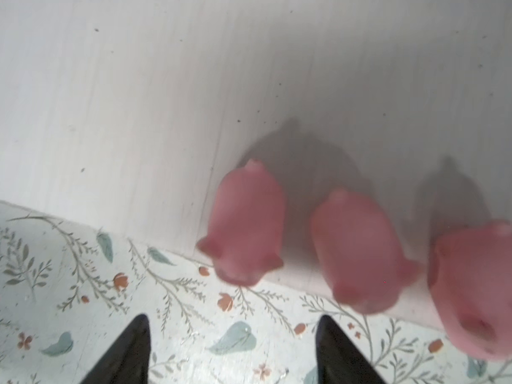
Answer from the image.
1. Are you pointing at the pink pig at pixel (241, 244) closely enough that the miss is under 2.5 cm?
Yes.
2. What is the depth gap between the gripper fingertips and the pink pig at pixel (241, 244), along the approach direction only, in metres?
About 0.024 m.
